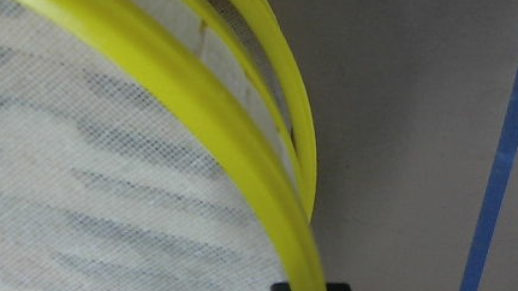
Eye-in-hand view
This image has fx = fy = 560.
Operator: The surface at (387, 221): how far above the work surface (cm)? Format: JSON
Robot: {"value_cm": 0.0}
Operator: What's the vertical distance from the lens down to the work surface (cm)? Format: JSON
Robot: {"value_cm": 23.0}
